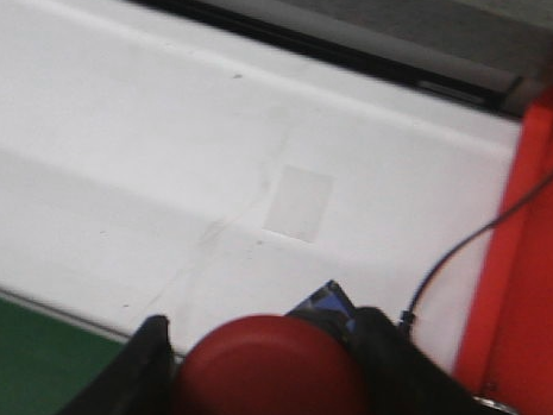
<question>Is the spot at pixel [157, 74] more remote from the camera than the spot at pixel [497, 328]? (Y/N)</question>
<answer>Y</answer>
<question>distance camera the spot at pixel [12, 123]</question>
<answer>13.6 in</answer>
<question>the depth at the spot at pixel [162, 347]?</question>
<answer>3.9 in</answer>
<question>The spot at pixel [152, 340] is how far from the spot at pixel [41, 182]?</question>
<answer>10.4 in</answer>
<question>Between the spot at pixel [12, 123] and the spot at pixel [162, 347], what's the distance?</question>
<answer>11.5 in</answer>
<question>which one is more distant the spot at pixel [331, 333] or the spot at pixel [41, 182]</question>
<answer>The spot at pixel [41, 182]</answer>
<question>Let me know the depth of the spot at pixel [152, 340].</question>
<answer>3.9 in</answer>
<question>Distance, the spot at pixel [157, 74] to the spot at pixel [497, 328]?</question>
<answer>9.4 in</answer>
